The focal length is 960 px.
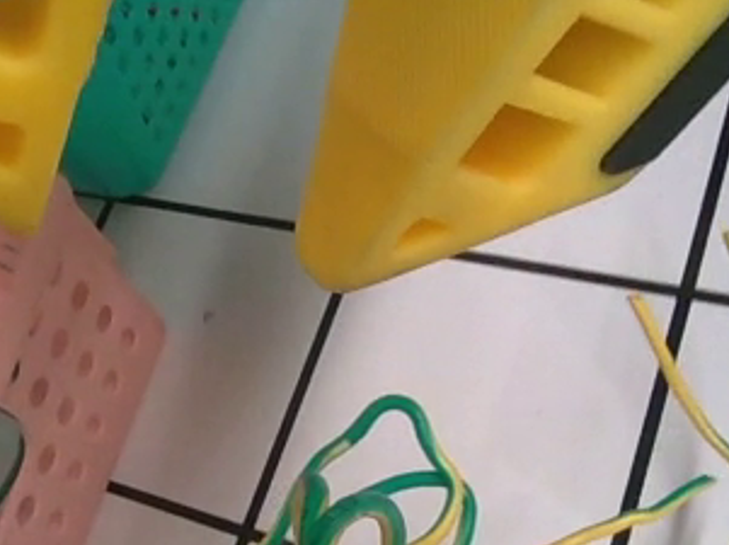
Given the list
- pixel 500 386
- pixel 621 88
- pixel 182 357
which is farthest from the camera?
pixel 182 357

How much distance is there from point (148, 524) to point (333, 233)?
7.69 inches

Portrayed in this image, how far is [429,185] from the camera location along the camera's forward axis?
104mm

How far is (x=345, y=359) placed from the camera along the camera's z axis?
291 millimetres

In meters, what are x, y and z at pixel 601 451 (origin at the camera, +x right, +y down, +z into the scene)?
(0.063, 0.048, 0.256)

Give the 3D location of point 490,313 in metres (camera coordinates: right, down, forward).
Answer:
(0.037, 0.012, 0.285)

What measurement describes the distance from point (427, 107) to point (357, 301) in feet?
0.656

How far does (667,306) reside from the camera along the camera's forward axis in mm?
271

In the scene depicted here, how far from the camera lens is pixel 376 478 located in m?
0.270

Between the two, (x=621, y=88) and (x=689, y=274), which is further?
(x=689, y=274)

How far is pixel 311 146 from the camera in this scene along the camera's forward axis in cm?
33.4

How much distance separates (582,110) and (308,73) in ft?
0.849

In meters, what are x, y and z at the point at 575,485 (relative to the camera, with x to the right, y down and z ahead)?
(0.055, 0.056, 0.254)

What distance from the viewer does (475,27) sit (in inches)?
3.74

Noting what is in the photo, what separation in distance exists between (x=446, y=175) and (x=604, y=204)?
0.198 m

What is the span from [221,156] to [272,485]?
0.125 m

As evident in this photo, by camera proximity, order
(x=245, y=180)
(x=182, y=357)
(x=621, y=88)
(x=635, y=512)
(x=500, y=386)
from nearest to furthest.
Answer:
(x=621, y=88) → (x=635, y=512) → (x=500, y=386) → (x=182, y=357) → (x=245, y=180)

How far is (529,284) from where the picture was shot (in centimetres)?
28.6

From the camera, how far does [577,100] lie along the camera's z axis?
10.0 centimetres

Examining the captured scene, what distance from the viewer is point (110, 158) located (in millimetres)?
318

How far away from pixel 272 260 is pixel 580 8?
232mm

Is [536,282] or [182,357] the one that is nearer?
[536,282]

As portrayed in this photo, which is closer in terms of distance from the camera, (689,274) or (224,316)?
(689,274)
